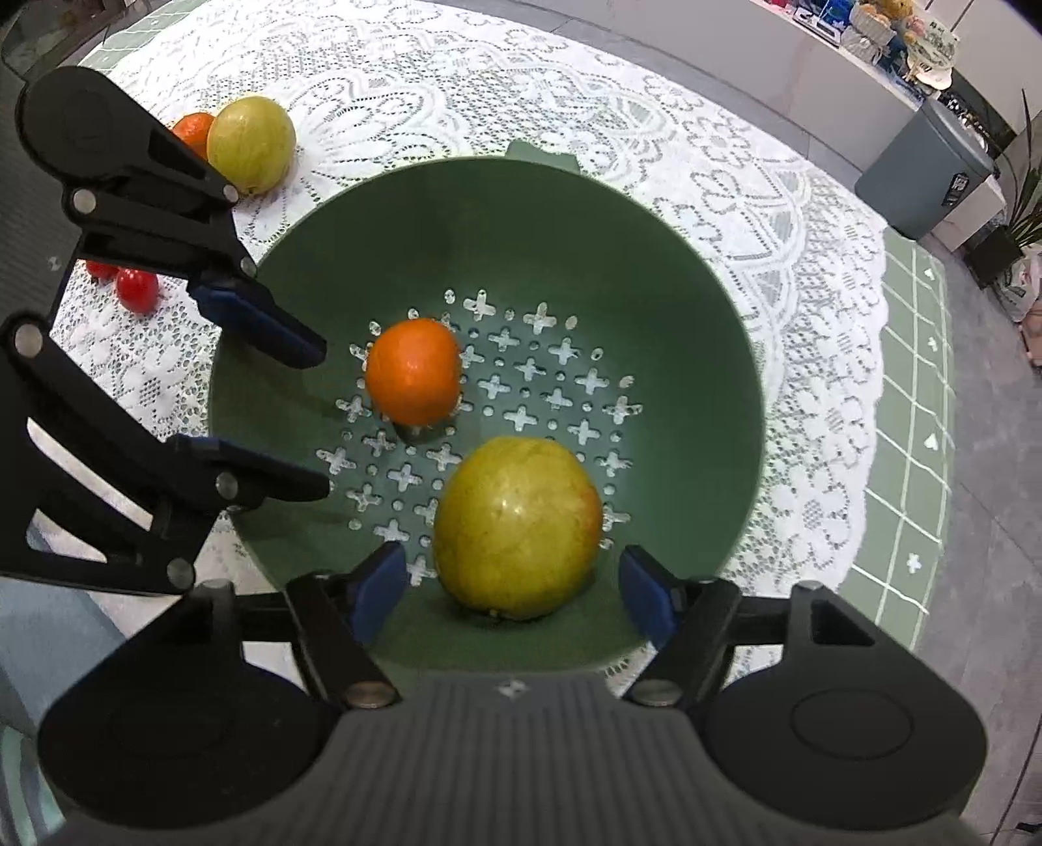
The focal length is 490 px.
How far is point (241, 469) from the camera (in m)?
0.12
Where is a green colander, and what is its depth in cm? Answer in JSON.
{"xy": [602, 339], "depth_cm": 24.0}
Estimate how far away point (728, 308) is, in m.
0.17
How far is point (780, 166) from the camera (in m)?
0.33
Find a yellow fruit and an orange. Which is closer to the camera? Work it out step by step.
Yellow fruit: at (519, 512), depth ≈ 16.3 cm
Orange: at (414, 362), depth ≈ 19.3 cm
Comparison: 16.3 < 19.3
Closer: yellow fruit
